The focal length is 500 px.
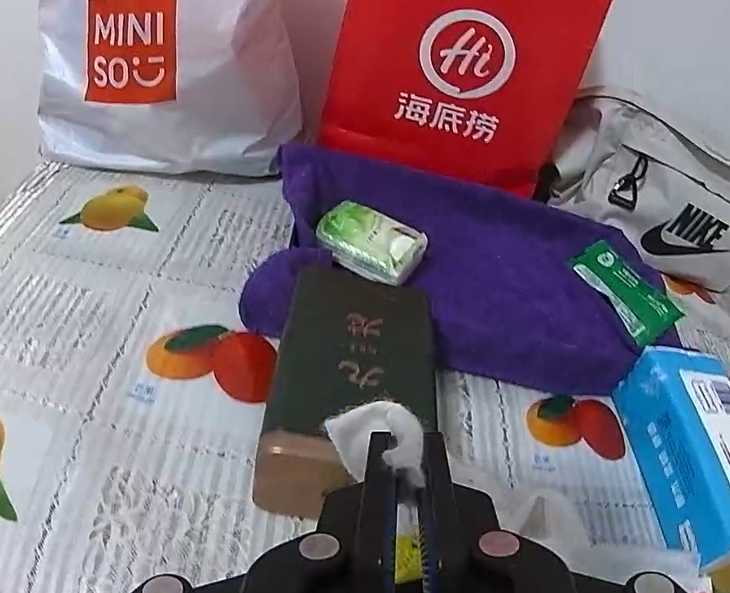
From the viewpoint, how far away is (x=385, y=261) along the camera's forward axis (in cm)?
35.9

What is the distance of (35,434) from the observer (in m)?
0.220

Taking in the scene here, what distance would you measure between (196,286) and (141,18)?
0.205 meters

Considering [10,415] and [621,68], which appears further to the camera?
[621,68]

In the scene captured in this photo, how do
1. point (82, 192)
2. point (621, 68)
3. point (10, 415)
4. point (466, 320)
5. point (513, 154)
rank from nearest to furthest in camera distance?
point (10, 415) < point (466, 320) < point (82, 192) < point (513, 154) < point (621, 68)

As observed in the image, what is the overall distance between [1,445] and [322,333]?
189mm

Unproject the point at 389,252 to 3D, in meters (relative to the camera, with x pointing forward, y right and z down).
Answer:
(0.363, 0.018, -0.032)

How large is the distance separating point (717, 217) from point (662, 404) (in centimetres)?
32.9

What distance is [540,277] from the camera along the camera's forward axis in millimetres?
434

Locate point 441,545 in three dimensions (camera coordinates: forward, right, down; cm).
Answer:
(7.5, 1.2, 4.1)

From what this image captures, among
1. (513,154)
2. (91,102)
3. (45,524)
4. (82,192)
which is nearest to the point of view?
(45,524)

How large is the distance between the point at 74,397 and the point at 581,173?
50.5 centimetres

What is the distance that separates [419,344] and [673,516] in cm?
20.3

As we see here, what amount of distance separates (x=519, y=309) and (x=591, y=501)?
0.168m

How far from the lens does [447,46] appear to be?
1.301ft

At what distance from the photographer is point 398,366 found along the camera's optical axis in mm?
239

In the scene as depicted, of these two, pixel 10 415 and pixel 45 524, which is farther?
pixel 10 415

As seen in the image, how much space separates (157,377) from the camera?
27.1cm

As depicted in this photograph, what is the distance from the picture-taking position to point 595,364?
324 millimetres

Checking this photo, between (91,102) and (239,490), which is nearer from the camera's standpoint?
(239,490)

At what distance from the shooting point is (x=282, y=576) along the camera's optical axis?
67mm

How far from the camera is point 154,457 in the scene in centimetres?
23.4

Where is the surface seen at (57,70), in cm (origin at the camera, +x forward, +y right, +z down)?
(33.7, -26.6, -19.5)
